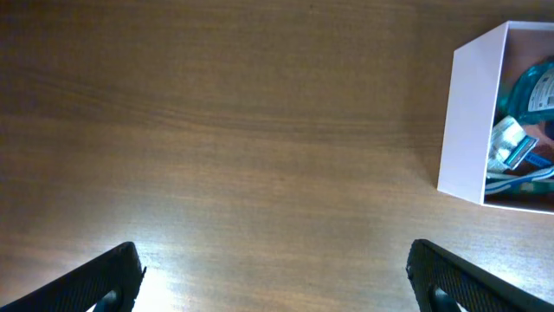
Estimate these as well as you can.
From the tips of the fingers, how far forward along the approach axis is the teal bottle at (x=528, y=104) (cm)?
Approx. 25.7 centimetres.
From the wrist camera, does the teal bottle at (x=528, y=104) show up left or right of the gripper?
Right.
